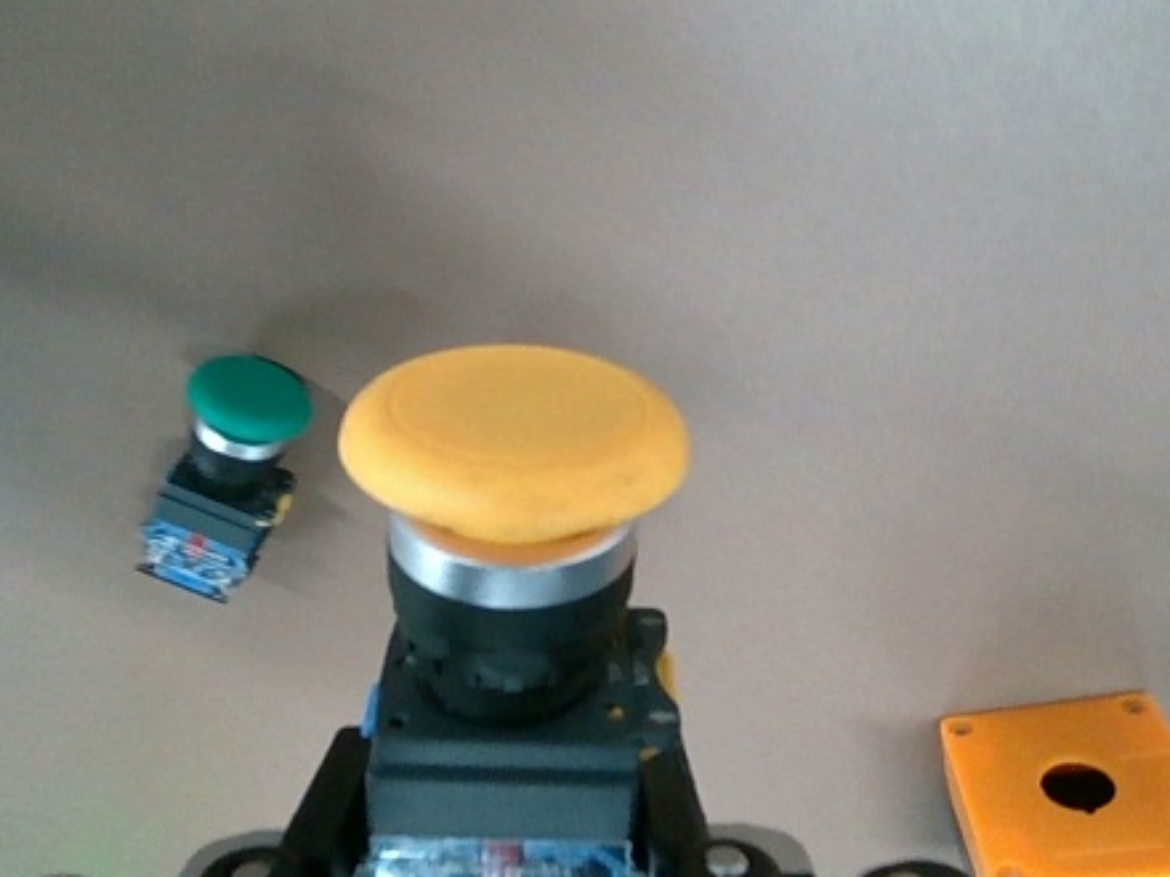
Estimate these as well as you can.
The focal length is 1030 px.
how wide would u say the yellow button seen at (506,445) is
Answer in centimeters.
3.9 cm
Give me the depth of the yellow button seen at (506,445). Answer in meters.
0.111 m
